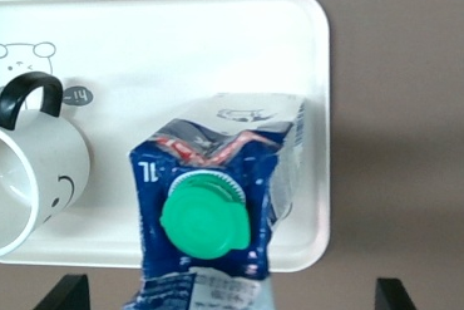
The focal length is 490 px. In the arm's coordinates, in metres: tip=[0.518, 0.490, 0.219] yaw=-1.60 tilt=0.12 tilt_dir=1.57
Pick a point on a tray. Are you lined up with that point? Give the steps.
Tray: at (133, 55)
Going straight down, the gripper lands at: (246, 264)
Gap right in the image ≈ -0.120 m
Gap up in the image ≈ 0.080 m
Image right, in the arm's axes = (cos(yaw), sin(yaw)) = (cos(-1.60), sin(-1.60)) = (-0.029, -1.000)
Image up, in the arm's axes = (-sin(yaw), cos(yaw)) = (1.000, -0.029)
Move = gap right × image right + gap up × image up = -0.120 × (-0.029, -1.000) + 0.080 × (1.000, -0.029) = (0.083, 0.118) m
New position = tip + move = (0.518, 0.490) + (0.083, 0.118) = (0.601, 0.608) m
Distance to move = √(0.083² + 0.118²) = 0.144 m
Lined up (within 0.02 m)? 0.144 ≥ 0.02, so no
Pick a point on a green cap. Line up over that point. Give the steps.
Green cap: at (206, 219)
Going straight down, the gripper lands at: (246, 264)
Gap right in the image ≈ -0.014 m
Gap up in the image ≈ 0.020 m
Image right, in the arm's axes = (cos(yaw), sin(yaw)) = (cos(-1.60), sin(-1.60)) = (-0.029, -1.000)
Image up, in the arm's axes = (-sin(yaw), cos(yaw)) = (1.000, -0.029)
Move = gap right × image right + gap up × image up = -0.014 × (-0.029, -1.000) + 0.020 × (1.000, -0.029) = (0.020, 0.013) m
New position = tip + move = (0.518, 0.490) + (0.020, 0.013) = (0.538, 0.503) m
Distance to move = √(0.020² + 0.013²) = 0.024 m
Already lined up (within 0.02 m)? 0.024 ≥ 0.02, so no
